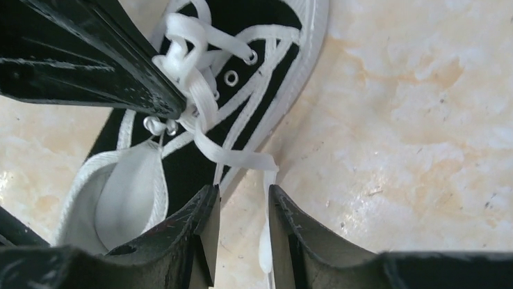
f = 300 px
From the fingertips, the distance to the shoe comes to 84 millimeters.
